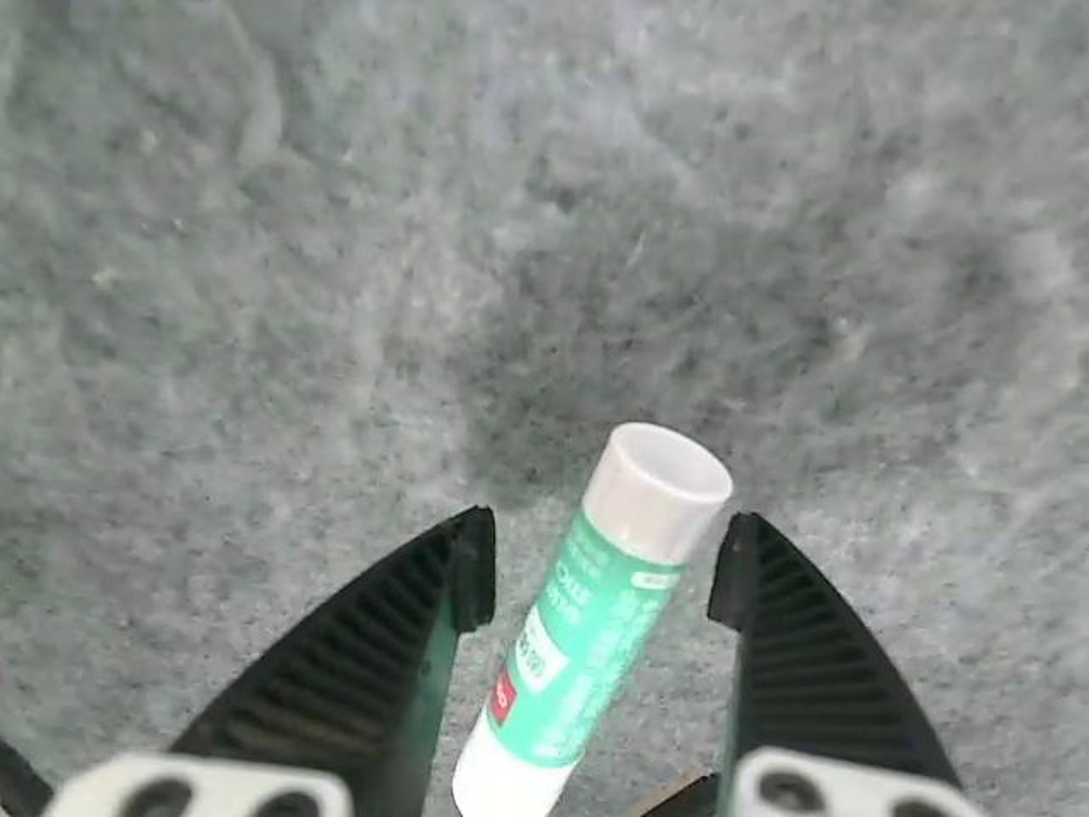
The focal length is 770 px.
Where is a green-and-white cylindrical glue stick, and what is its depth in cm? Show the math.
Position in the image: (584, 630)
Edge pixels: (531, 606), (634, 654)
Size in the image = √((634 − 531)² + (654 − 606)²) = 114 px
True size ≈ 1.7 cm
Depth = focal length × true size ÷ size in the image = 770 × 1.7 ÷ 114 = 11.5 cm
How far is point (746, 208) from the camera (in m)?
0.109
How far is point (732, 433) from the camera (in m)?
0.124
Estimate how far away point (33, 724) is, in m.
0.153
